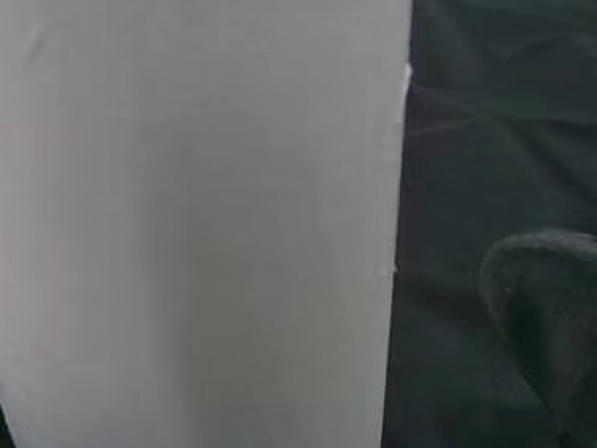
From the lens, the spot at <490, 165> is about 26.8 cm away.
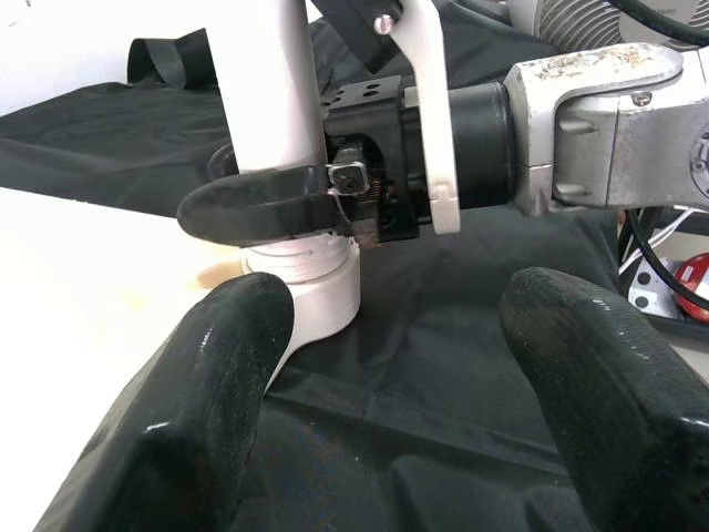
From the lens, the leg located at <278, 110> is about 14.6 cm away.
